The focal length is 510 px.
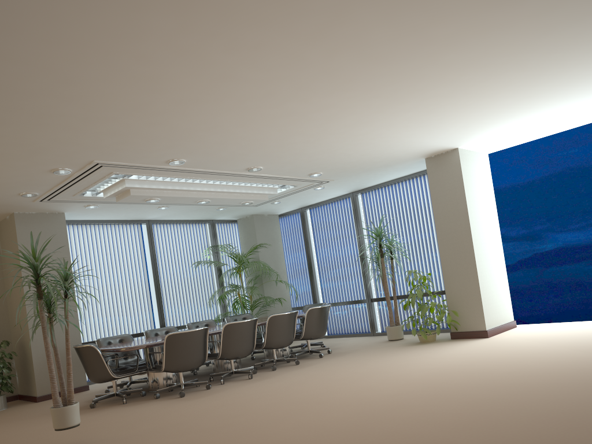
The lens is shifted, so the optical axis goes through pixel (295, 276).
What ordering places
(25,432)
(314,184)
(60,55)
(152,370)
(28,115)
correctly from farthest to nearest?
(314,184) → (152,370) → (25,432) → (28,115) → (60,55)

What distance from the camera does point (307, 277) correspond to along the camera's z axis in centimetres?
1201

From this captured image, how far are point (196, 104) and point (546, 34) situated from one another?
3.17m

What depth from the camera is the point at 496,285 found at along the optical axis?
845cm

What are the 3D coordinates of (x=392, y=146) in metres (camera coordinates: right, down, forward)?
(1.41, -1.89, 7.44)

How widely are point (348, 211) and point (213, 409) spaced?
6.44 metres

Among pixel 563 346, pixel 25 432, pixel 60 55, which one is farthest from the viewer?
pixel 563 346

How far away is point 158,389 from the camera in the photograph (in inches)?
269

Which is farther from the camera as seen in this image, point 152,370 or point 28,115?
point 152,370

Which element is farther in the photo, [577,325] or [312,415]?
[577,325]

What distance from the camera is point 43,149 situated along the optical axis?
5.46 m

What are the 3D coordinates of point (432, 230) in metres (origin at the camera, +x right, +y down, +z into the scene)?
(2.58, -0.87, 9.63)

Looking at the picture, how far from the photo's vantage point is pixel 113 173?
6723mm

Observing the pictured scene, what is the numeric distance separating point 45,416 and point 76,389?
1829 millimetres

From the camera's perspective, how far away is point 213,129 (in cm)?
559

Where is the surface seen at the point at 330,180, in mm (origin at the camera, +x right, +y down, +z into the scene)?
(628, -1716, 9155)

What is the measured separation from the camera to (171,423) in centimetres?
520

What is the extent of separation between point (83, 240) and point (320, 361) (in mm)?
5126

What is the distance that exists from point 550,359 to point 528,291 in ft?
93.7

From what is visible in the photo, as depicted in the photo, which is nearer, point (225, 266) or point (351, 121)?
point (351, 121)

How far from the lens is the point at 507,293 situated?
8721mm

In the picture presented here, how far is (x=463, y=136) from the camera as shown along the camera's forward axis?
7.42 meters

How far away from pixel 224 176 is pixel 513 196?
1124 inches
